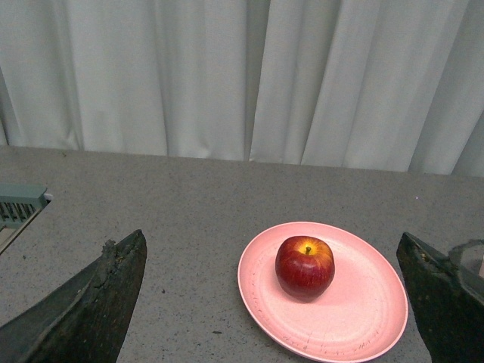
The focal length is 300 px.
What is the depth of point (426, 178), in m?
0.724
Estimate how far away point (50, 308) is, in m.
0.065
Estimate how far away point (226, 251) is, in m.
0.481
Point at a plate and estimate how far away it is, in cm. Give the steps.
Location: (355, 321)
Edges: (247, 247), (398, 338)
Apparent span = sqrt((398 - 247)**2 + (338 - 247)**2) = 176 px
Real span ~ 22.1 cm
Depth = focal length * real span / apparent span = 300 * 22.1 / 176 = 37.7 cm
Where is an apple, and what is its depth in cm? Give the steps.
Location: (305, 260)
Edges: (305, 236), (305, 299)
Apparent span = 299 - 236 = 63 px
Real span ~ 8.1 cm
Depth = focal length * real span / apparent span = 300 * 8.1 / 63 = 38.6 cm
